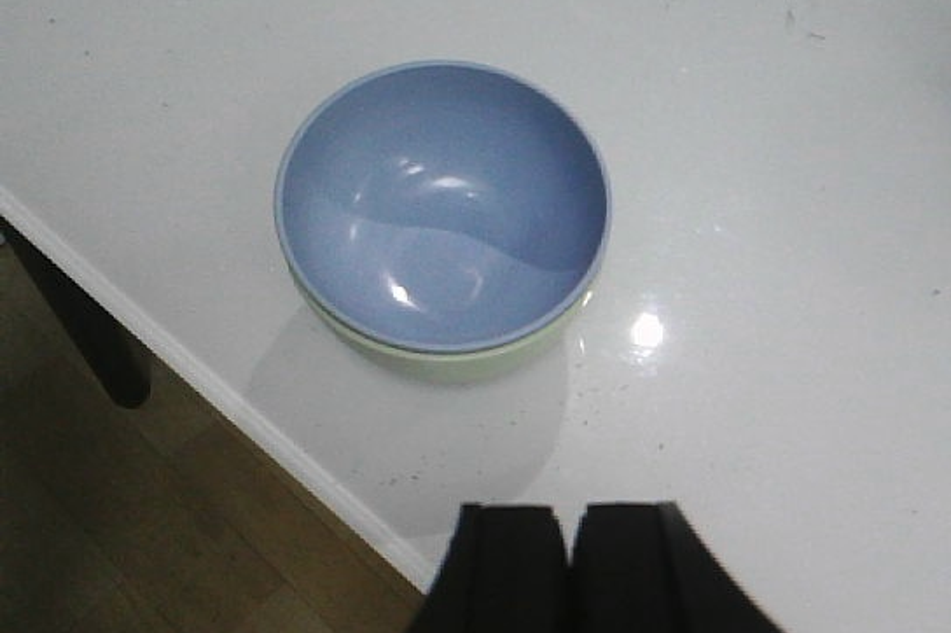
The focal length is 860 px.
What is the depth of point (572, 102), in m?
0.49
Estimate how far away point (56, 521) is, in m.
1.11
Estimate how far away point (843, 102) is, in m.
0.50
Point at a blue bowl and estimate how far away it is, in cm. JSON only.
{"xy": [444, 200], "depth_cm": 40.7}
